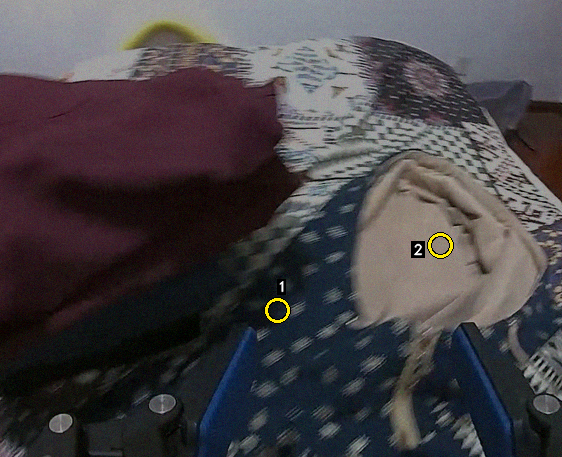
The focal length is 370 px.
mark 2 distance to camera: 322 mm
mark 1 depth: 276 mm
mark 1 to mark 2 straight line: 163 mm
